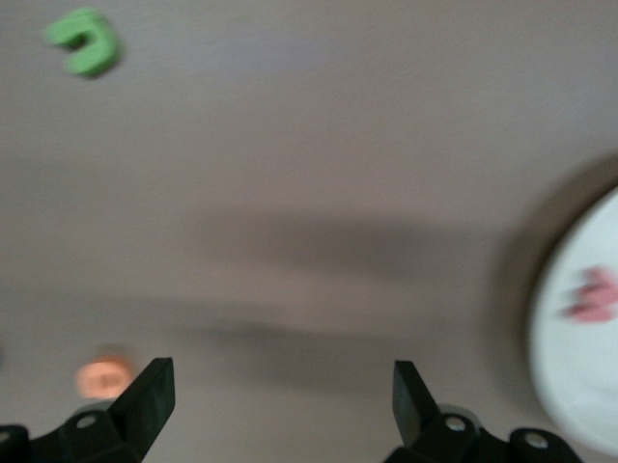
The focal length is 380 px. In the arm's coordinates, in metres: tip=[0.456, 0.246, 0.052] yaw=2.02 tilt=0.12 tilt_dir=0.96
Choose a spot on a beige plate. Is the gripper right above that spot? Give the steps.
Beige plate: pixel (580, 386)
Going straight down, the gripper lands at: (286, 310)
Error right in the image ~ 0.192 m
Error up in the image ~ -0.062 m
Image right, in the arm's axes = (cos(yaw), sin(yaw)) = (cos(2.02), sin(2.02)) = (-0.434, 0.901)
Image up, in the arm's axes = (-sin(yaw), cos(yaw)) = (-0.901, -0.434)
Move = error right * image right + error up * image up = 0.192 * (-0.434, 0.901) + (-0.062) * (-0.901, -0.434) = (-0.027, 0.200) m
New position = tip + move = (0.456, 0.246) + (-0.027, 0.200) = (0.429, 0.446) m
Length of the move = sqrt((-0.027)**2 + 0.200**2) = 0.202 m
Lined up (within 0.02 m)? 0.202 >= 0.02, so no
